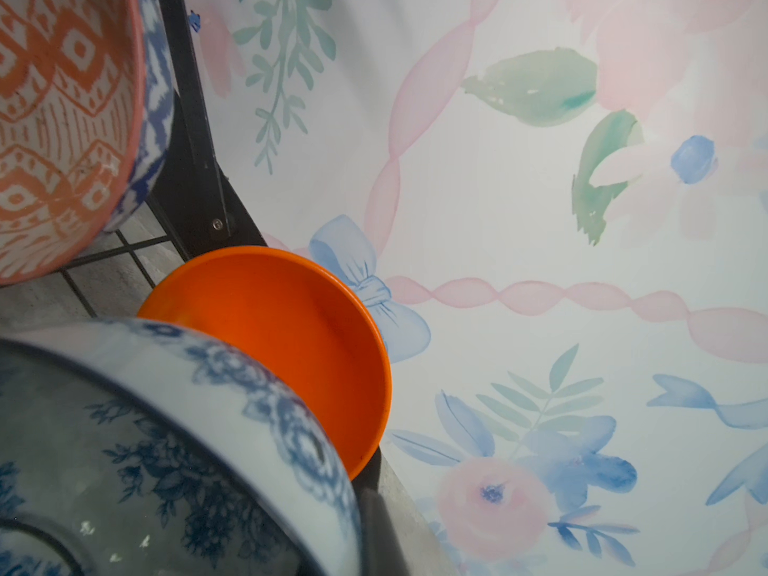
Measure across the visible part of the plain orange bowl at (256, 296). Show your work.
Physical span ≈ 9.9 cm
Edges: (191, 261), (388, 412)
Span in the image = √((388 − 191)² + (412 − 261)²) = 248 px
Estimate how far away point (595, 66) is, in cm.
24.5
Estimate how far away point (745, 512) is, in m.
0.348
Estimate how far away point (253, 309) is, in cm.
16.1
